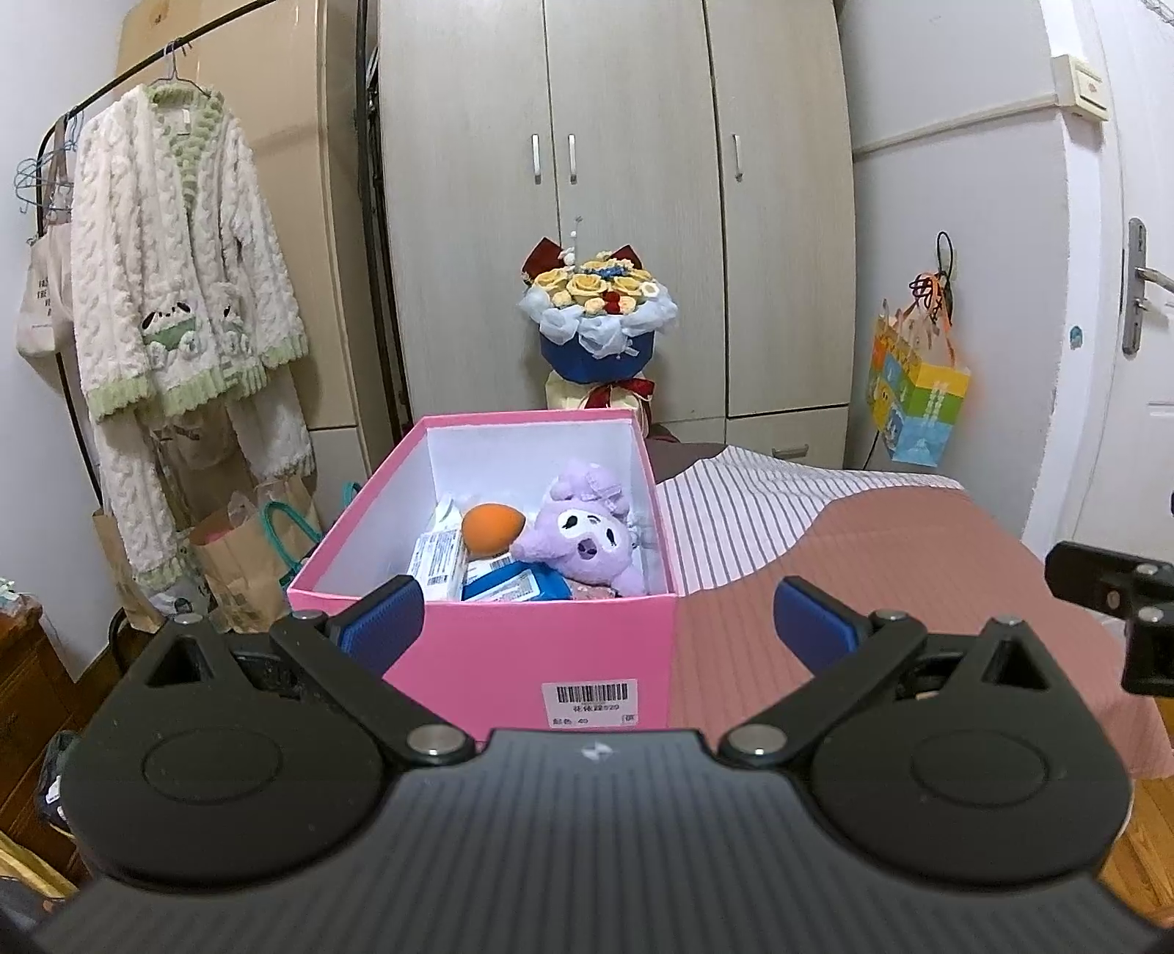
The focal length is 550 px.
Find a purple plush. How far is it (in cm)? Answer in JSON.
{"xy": [577, 538], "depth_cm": 39.6}
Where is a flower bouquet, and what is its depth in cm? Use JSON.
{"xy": [596, 312], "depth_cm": 87.1}
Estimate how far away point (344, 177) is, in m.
1.124
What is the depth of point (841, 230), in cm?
113.3
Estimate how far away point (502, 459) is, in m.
0.530
